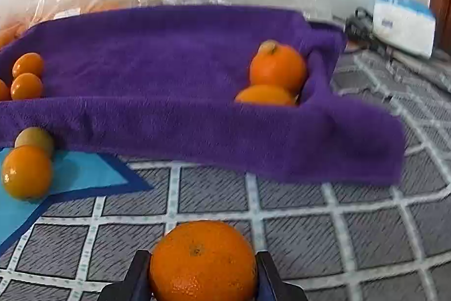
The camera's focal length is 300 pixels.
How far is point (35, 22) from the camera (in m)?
0.365
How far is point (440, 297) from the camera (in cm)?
10.5
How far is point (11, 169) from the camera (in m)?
0.151
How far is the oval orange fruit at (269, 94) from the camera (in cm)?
18.3
